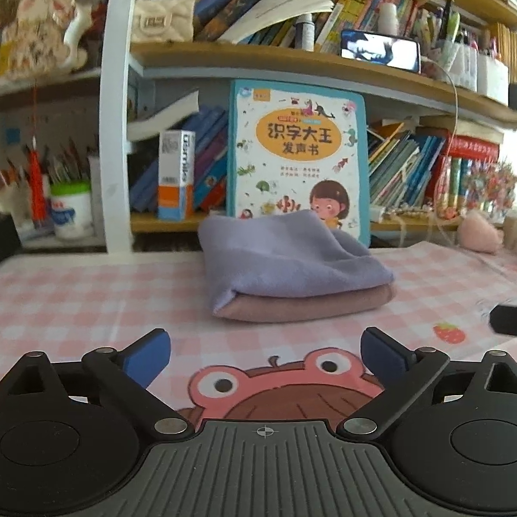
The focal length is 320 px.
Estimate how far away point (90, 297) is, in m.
0.333
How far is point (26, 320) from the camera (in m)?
0.267
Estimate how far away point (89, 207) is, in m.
0.510
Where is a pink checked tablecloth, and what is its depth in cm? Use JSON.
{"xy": [71, 301], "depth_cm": 31.8}
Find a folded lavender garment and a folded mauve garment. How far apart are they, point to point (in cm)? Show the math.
Folded lavender garment: at (287, 258), depth ≈ 30.8 cm
Folded mauve garment: at (309, 308), depth ≈ 30.7 cm
Gap across the image ≈ 5.2 cm
Depth gap = 30.8 − 30.7 = 0.1 cm
Distance = √(gap across the image² + depth gap²) = √(5.2² + 0.1²) = 5.2 cm
